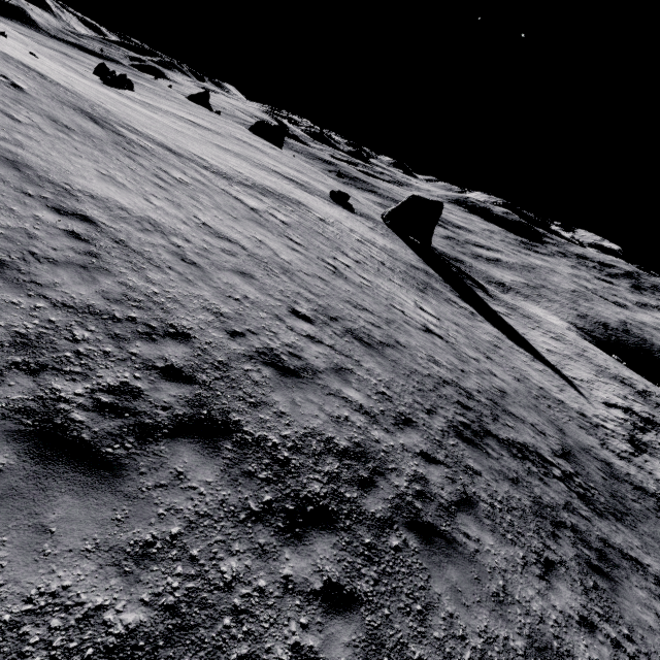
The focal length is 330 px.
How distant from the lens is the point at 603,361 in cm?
3666

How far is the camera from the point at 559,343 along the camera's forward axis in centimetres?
3403

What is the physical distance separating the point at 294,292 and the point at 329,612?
8.37 meters

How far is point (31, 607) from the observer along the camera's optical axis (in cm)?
295

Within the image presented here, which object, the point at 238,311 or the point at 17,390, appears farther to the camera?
the point at 238,311

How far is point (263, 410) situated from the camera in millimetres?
6199

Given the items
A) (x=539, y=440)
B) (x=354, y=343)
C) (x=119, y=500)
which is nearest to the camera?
(x=119, y=500)

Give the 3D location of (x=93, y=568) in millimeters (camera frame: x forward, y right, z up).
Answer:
(3355, -2407, -2427)

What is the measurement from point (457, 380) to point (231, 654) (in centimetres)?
1128

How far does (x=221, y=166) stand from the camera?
2195 cm

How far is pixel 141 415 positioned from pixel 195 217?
8.58 m

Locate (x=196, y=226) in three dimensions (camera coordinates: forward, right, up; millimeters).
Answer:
(10836, -4385, 3403)

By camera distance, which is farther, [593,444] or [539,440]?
[593,444]

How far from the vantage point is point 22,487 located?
3.51 m

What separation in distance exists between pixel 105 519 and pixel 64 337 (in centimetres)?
291

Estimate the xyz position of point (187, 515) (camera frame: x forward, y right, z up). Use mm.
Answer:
(4195, -1816, -2353)

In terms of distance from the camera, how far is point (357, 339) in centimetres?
1076

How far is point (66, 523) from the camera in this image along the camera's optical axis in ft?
11.5

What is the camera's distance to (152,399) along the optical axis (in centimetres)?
514

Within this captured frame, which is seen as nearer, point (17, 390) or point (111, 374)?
point (17, 390)

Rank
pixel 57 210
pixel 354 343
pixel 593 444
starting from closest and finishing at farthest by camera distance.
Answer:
pixel 57 210 < pixel 354 343 < pixel 593 444

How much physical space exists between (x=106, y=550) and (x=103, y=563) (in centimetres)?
12

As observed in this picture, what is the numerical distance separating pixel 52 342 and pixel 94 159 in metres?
8.78
